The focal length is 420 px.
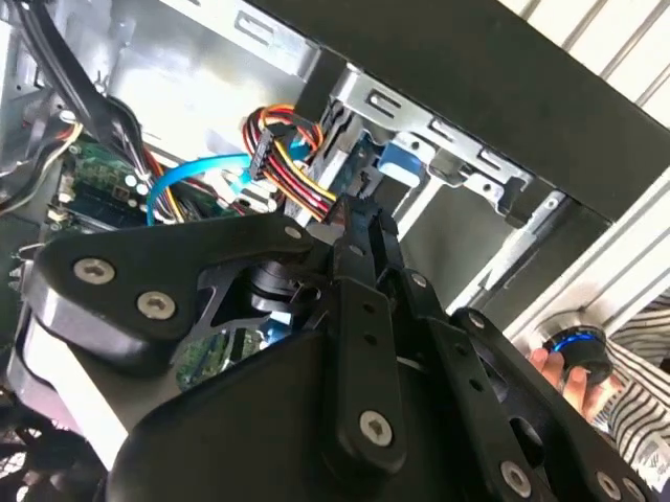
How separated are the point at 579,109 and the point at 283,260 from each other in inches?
4.38

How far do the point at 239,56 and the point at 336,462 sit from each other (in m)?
0.28

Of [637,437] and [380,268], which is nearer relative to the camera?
[380,268]

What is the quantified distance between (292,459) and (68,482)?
1.173 ft

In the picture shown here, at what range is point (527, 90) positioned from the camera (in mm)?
133

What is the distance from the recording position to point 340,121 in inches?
8.20

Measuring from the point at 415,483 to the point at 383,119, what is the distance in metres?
0.11

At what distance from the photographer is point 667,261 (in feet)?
1.29

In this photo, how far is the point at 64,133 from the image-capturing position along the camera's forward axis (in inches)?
10.61

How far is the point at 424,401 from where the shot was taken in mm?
83

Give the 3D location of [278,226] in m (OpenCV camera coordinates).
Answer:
(-0.014, -0.006, 0.112)

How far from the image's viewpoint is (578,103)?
13.6 centimetres

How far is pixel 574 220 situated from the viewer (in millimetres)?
160

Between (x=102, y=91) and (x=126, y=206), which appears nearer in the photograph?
(x=102, y=91)

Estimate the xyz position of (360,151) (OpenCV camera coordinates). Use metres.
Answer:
(0.011, -0.040, 0.170)

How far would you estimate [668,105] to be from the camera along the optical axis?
12.36 inches

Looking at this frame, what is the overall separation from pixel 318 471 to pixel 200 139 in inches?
11.57

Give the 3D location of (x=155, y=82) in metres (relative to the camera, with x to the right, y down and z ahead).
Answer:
(-0.125, -0.118, 0.290)

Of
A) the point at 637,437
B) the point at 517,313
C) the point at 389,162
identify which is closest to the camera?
the point at 389,162

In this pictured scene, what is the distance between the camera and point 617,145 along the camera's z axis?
14.5 centimetres

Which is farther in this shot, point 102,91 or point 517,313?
point 102,91

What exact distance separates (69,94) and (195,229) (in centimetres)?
13.3

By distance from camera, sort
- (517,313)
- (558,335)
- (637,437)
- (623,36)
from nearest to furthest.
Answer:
(517,313) < (623,36) < (558,335) < (637,437)
